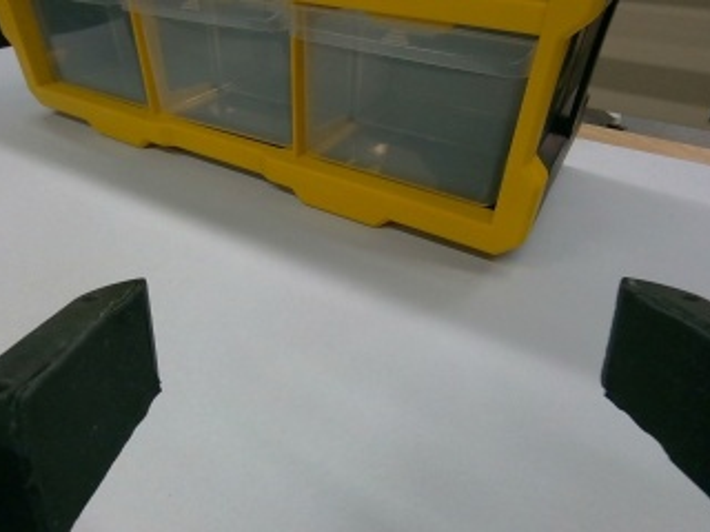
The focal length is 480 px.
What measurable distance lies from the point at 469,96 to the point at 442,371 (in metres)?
0.123

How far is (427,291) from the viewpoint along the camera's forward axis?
0.230 metres

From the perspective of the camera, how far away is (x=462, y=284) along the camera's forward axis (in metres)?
0.235

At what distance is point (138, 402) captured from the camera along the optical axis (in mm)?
84

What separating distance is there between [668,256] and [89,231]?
1.023ft

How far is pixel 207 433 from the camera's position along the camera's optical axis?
165 mm

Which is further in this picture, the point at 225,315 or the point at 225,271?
the point at 225,271

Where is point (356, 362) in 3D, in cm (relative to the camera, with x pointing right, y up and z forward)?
(0.0, -3.9, 19.3)

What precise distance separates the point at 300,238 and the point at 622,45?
4.022ft

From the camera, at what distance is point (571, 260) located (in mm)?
254

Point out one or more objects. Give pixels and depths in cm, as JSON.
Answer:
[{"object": "organiser box", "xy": [311, 100], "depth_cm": 26.3}]

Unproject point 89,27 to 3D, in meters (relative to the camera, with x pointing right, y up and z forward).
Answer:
(-0.182, 0.164, 0.322)

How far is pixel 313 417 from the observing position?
17.2 centimetres

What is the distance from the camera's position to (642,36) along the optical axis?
1133 millimetres

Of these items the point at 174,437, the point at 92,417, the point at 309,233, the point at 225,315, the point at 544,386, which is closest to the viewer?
the point at 92,417

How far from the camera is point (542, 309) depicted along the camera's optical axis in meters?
0.223

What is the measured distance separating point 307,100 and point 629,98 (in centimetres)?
122.6

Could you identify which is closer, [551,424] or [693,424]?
[693,424]
